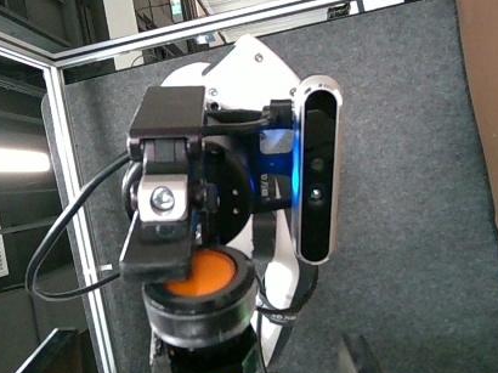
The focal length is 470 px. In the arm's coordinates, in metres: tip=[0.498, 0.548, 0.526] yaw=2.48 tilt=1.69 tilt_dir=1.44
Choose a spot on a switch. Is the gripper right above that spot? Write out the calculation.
Switch: at (204, 300)
Where the gripper would land: (226, 343)
Gap right in the picture ≈ -0.028 m
Gap up in the picture ≈ 0.001 m
Picture right, in the arm's axes = (cos(yaw), sin(yaw)) = (cos(2.48), sin(2.48)) = (-0.789, 0.614)
Picture up, in the arm's axes = (-sin(yaw), cos(yaw)) = (-0.614, -0.789)
Move = gap right * picture right + gap up * picture up = -0.028 * (-0.789, 0.614) + 0.001 * (-0.614, -0.789) = (0.021, -0.018) m
Target = tip + move = (0.498, 0.548) + (0.021, -0.018) = (0.519, 0.530) m
Distance to move = sqrt(0.021^2 + (-0.018)^2) = 0.028 m
Lined up (within 0.02 m)? 0.028 >= 0.02, so no
